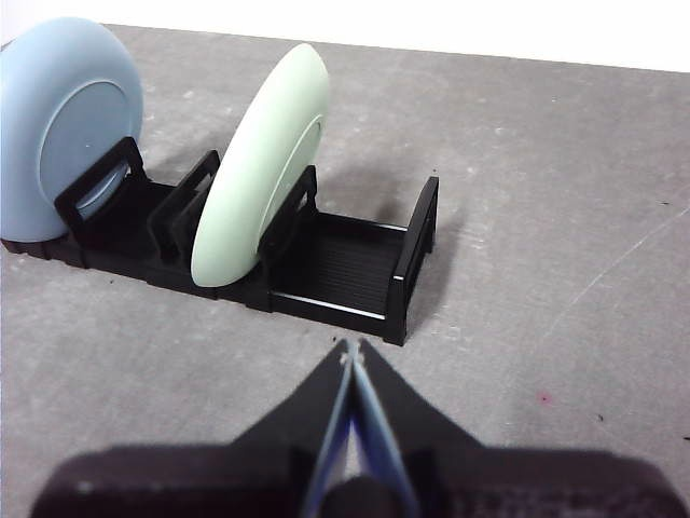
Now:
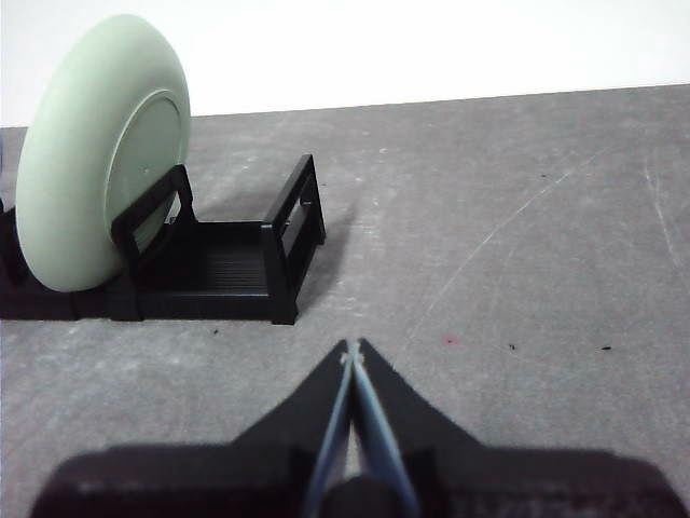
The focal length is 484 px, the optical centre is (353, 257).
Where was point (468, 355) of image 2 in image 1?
[559, 418]
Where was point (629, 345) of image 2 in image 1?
out of view
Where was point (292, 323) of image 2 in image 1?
[401, 344]
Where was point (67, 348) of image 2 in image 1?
[211, 329]
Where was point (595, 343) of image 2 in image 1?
[678, 431]
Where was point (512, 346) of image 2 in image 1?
[601, 418]
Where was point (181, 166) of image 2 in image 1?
[312, 166]
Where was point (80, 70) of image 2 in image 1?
[258, 135]
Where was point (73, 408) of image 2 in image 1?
[223, 395]
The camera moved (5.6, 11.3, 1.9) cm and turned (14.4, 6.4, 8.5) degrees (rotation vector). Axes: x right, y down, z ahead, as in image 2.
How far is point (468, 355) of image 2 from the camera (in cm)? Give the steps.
In image 1: (559, 418)
Lens distortion: small
Without the rotation = (559, 418) rotated by (-14.4, -6.4, -8.5) degrees = (549, 524)
Shift in y = 524 − 355 = 169 px
Pixels from centre = 524 − 257 = 267 px
Depth = (focal length × move down − pixels from centre × move ahead) ÷ shift = (484 × 11.3 − 267 × 1.9) ÷ 169 = (5469.2 − 507.3) ÷ 169 = 4961.9 ÷ 169 = 29.4 cm
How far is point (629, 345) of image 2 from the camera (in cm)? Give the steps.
In image 1: out of view, so can't triangulate
Estimated depth ≈ 28.8 cm
